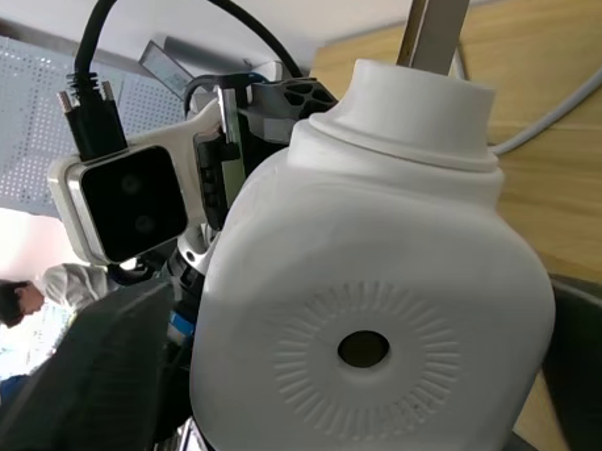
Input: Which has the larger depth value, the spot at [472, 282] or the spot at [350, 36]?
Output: It would be the spot at [350, 36].
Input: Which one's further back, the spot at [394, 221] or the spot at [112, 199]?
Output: The spot at [112, 199].
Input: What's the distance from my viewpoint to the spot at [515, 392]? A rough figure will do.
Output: The spot at [515, 392] sits about 9 cm away.
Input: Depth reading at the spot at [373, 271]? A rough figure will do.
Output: About 8 cm.
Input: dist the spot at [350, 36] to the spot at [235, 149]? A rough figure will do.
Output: I'd say 51 cm.
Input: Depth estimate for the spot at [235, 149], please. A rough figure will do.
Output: Maybe 21 cm.
